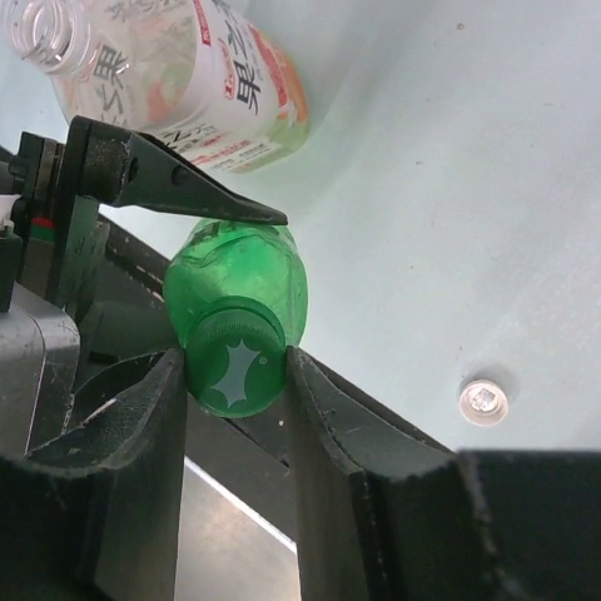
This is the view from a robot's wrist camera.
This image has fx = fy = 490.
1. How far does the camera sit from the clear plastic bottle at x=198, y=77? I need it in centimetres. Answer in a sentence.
Relative to the camera, the clear plastic bottle at x=198, y=77 sits at a depth of 21.3 cm.
